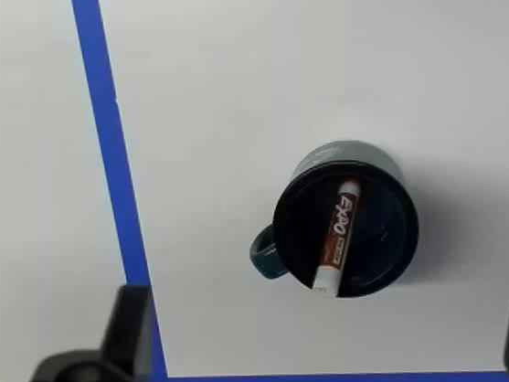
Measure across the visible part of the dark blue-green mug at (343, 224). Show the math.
Physical size: about 10.3 cm
Opposite edges: (284, 190), (409, 263)
Apparent size = sqrt((409 - 284)^2 + (263 - 190)^2) = 145 px
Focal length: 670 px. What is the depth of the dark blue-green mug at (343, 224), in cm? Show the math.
Depth = focal length * physical size / apparent size = 670 * 10.3 / 145 = 47.6 cm
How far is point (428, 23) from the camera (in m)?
0.501
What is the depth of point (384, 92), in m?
0.525
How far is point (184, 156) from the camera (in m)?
0.578
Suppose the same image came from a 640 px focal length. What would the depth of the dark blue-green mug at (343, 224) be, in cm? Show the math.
Depth = focal length * physical size / apparent size = 640 * 10.3 / 145 = 45.5 cm
